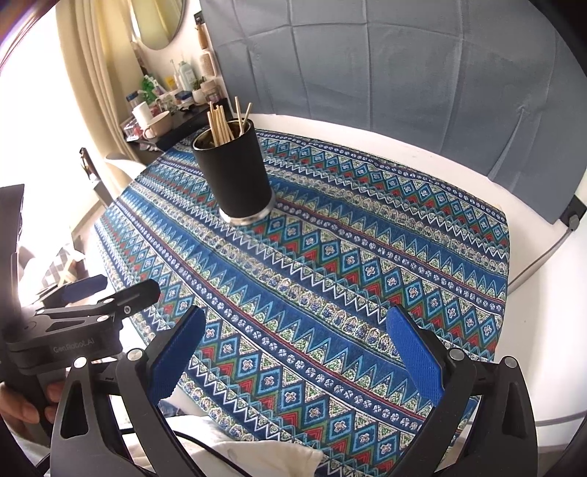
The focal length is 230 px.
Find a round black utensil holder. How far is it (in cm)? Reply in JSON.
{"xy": [233, 169], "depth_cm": 32.5}
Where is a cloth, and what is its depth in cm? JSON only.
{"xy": [296, 358], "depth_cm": 26.8}
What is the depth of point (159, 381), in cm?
6.2
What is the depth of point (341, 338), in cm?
27.5
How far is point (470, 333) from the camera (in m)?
0.236
